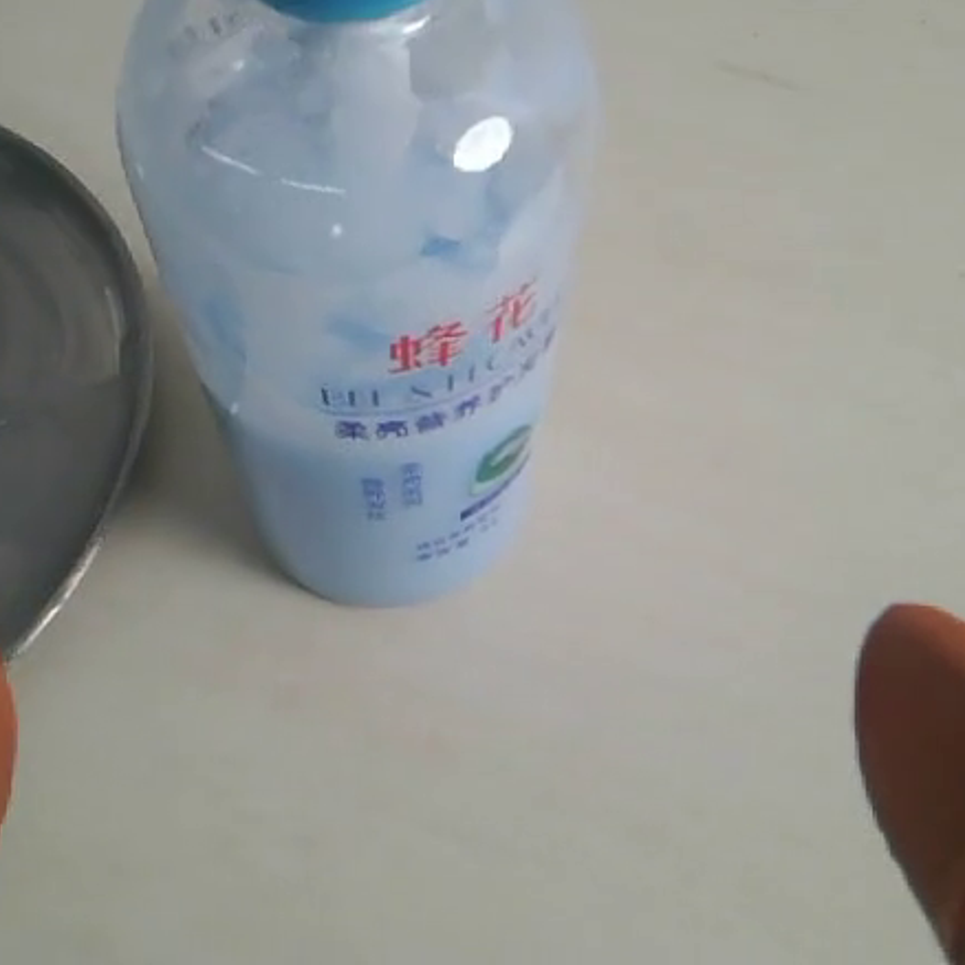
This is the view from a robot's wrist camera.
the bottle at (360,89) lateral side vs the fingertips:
left
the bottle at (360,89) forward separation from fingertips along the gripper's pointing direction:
7.9 cm
